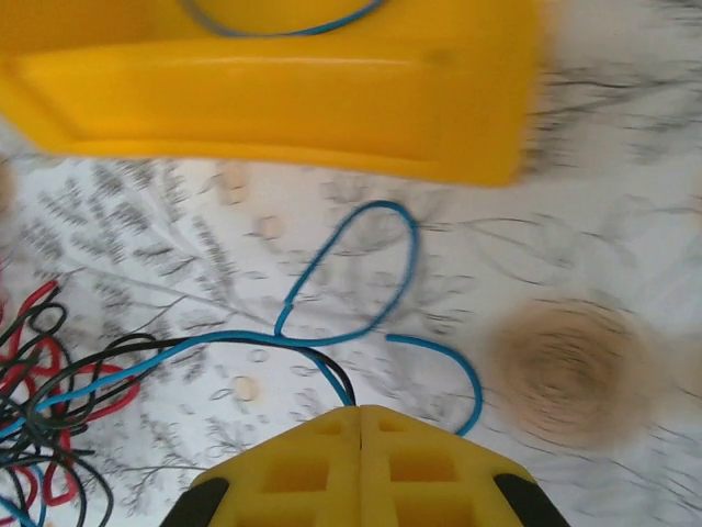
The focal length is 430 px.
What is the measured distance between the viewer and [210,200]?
0.135 metres

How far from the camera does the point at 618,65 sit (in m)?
0.092

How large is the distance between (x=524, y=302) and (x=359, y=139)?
56 mm

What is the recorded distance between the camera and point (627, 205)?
9.5 centimetres

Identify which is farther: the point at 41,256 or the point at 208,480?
the point at 41,256

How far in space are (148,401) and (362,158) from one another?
0.408 feet

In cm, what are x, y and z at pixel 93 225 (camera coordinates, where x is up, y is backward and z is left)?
(1.4, -15.5, 9.5)

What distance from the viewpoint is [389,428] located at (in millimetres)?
81

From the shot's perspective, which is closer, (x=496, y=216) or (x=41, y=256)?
(x=496, y=216)

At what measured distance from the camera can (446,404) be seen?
0.117 m

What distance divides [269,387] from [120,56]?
0.099 metres

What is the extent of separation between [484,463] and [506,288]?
0.051 meters

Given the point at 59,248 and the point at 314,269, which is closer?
the point at 314,269

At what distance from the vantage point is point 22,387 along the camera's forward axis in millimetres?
176

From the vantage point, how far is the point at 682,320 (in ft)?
0.308

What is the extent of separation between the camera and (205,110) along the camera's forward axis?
0.091 m

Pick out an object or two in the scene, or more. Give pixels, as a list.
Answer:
- blue wire (351, 275)
- black wire (341, 373)

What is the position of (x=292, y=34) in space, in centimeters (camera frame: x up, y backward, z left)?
(6.2, -11.5, 1.7)
